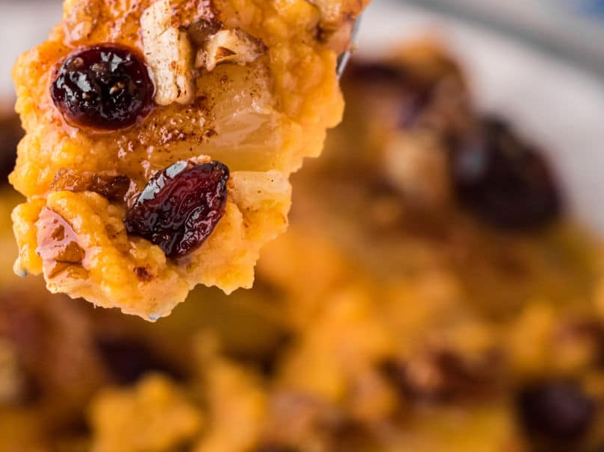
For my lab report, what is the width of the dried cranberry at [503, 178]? 1.3 centimeters
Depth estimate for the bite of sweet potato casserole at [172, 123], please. 24.7 centimeters
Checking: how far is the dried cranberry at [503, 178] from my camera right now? 35.1 centimeters
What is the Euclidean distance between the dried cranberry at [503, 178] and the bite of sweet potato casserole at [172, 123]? 11.4 centimeters
